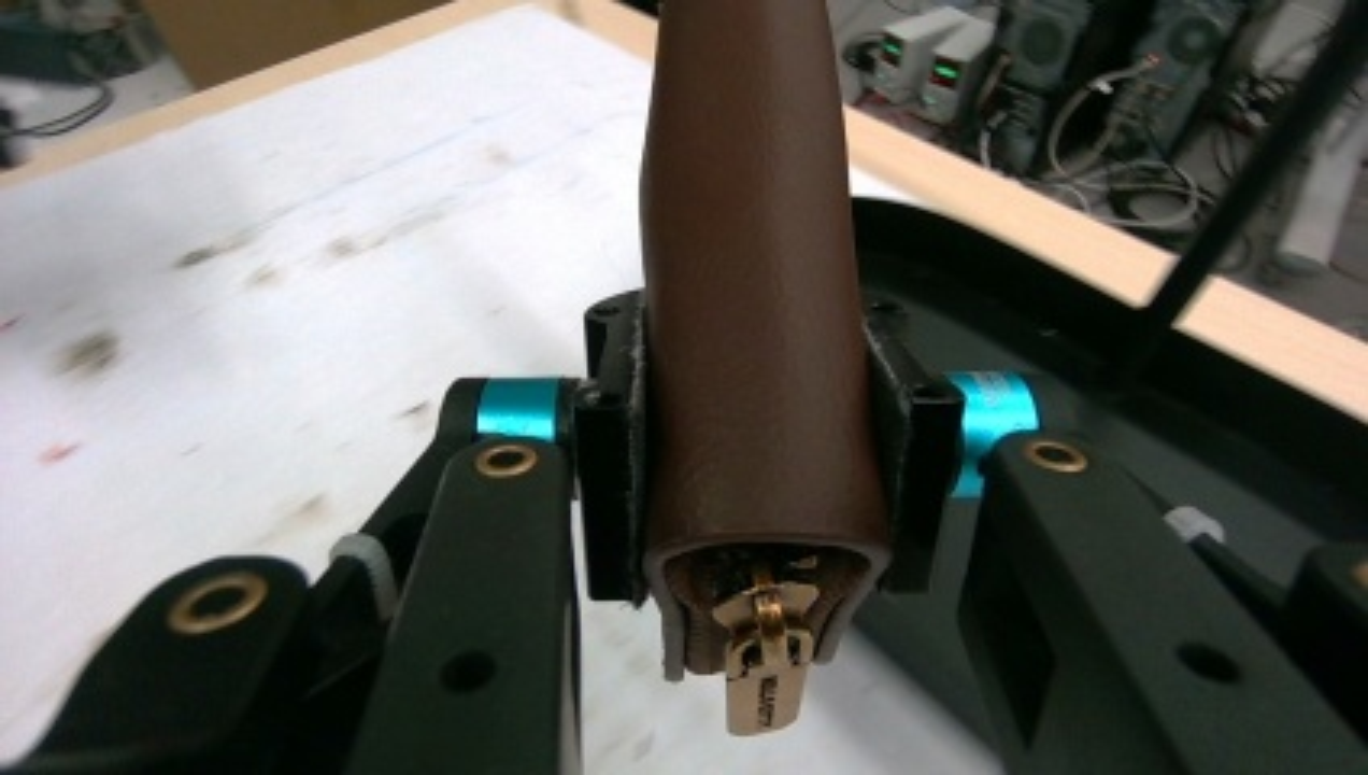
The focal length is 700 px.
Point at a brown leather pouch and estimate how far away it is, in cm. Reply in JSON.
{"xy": [750, 292], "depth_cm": 9.7}
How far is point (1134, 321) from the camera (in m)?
0.246
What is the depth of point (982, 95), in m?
1.414
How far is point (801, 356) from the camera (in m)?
0.094
